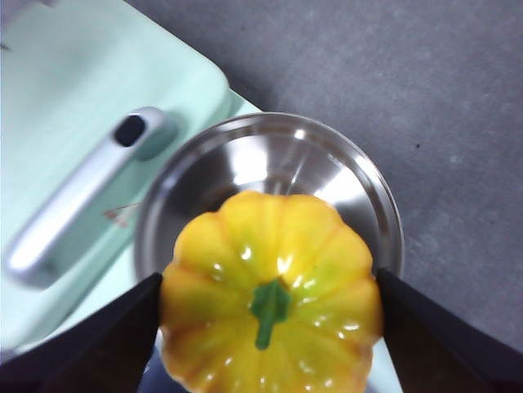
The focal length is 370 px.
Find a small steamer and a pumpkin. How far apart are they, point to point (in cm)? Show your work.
Small steamer: pixel (270, 167), depth ~ 23.4 cm
Pumpkin: pixel (273, 316), depth ~ 10.7 cm
Difference across the image ~ 5.3 cm
Depth difference = 23.4 - 10.7 = 12.7 cm
Straight-line distance = sqrt(difference across the image**2 + depth difference**2) = sqrt(5.3**2 + 12.7**2) = 13.8 cm
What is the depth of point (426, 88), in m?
0.394
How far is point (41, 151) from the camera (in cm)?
26.6
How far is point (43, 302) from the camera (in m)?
0.249
